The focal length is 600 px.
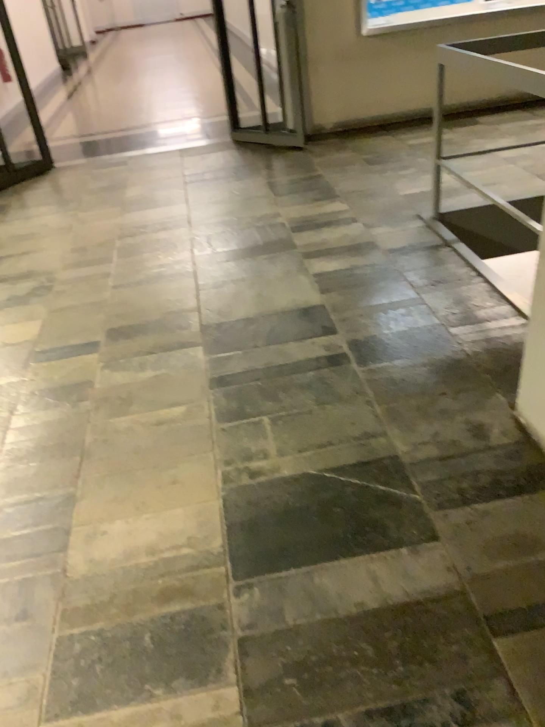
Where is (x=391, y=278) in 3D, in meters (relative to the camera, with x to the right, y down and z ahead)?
(0.59, -0.38, 2.95)

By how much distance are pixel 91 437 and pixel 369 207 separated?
241 centimetres

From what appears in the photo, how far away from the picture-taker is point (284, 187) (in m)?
4.32

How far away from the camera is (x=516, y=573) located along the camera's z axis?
1529mm

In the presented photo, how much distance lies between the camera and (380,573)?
1563mm

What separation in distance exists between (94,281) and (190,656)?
7.64ft

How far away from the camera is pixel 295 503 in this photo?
1.81 metres

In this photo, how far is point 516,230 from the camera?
3.58m

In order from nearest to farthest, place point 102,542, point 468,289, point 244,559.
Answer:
point 244,559 → point 102,542 → point 468,289

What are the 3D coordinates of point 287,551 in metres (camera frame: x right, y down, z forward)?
(0.04, 0.54, 1.66)

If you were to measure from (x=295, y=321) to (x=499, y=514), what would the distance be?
1.30 m

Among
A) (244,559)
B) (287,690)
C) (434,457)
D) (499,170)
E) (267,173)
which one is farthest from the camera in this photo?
(267,173)

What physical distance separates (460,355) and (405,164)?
2.57m

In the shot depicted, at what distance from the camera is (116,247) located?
369 cm

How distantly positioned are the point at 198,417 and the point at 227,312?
2.54 ft

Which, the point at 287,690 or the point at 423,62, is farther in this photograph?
the point at 423,62

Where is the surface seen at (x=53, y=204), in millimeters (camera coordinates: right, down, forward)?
(-1653, -1150, 4586)

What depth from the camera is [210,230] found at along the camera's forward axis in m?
3.75

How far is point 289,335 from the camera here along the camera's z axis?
261 cm

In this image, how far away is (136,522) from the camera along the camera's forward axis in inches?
71.5

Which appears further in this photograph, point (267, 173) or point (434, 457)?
point (267, 173)

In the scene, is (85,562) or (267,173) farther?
(267,173)

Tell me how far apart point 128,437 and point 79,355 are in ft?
2.28
